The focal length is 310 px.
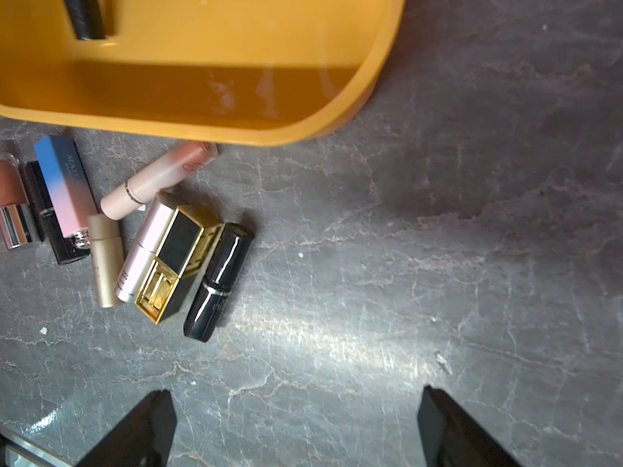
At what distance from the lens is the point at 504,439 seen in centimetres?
17.7

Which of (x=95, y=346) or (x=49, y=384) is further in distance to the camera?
(x=49, y=384)

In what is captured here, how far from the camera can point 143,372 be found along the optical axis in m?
0.242

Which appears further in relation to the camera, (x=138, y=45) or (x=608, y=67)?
(x=138, y=45)

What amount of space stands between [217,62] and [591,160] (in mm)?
204

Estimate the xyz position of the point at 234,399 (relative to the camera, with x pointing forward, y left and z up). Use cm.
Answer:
(22.2, 5.6, -11.0)

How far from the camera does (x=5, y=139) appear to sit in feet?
0.839

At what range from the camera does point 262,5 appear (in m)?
0.181

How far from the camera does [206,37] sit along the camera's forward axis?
193 millimetres

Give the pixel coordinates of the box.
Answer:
(190, 122)

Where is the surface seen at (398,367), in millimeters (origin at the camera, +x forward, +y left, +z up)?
(188, -50, -73)

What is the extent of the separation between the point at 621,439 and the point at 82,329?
1.174 feet

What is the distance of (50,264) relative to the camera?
257mm

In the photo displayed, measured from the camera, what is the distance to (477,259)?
0.171 metres

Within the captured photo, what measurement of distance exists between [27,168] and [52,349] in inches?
5.91

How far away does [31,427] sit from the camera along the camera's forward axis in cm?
28.8

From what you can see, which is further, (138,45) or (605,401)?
(138,45)

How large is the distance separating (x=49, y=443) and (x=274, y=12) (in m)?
0.396
